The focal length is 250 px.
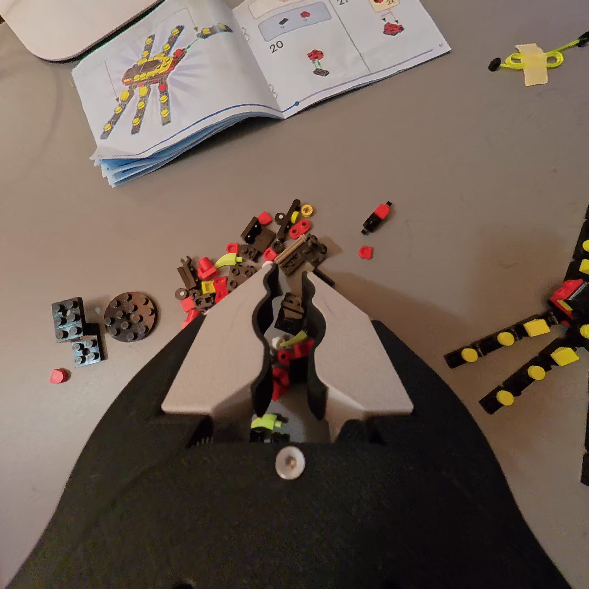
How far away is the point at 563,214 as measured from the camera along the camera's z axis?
0.165m

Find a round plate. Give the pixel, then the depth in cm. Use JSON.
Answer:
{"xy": [130, 317], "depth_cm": 15.7}

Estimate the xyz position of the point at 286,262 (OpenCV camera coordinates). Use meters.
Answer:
(-0.005, -0.021, 0.162)

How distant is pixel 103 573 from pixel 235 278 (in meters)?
0.129

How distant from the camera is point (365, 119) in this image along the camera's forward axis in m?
0.178

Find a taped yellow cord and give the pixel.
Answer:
(535,62)

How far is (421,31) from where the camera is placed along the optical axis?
18.6 centimetres

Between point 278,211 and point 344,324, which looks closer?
point 344,324

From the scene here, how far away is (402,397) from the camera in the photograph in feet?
0.220

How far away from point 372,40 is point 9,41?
0.278 m

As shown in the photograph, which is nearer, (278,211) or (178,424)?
(178,424)

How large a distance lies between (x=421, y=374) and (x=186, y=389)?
0.223ft

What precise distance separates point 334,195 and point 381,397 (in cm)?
14.1

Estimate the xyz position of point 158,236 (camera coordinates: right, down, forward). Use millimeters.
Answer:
(-92, -40, 167)

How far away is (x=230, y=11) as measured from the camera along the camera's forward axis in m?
0.187

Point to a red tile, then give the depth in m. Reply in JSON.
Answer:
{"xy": [365, 252], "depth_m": 0.162}

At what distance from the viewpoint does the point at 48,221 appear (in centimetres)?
16.9

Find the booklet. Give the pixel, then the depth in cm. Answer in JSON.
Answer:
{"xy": [255, 70], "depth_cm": 17.8}

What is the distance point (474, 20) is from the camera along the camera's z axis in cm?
18.8

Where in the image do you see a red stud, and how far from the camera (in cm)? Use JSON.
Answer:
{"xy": [58, 375], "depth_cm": 15.1}

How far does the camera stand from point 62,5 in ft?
0.622

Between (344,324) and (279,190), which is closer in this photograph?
(344,324)
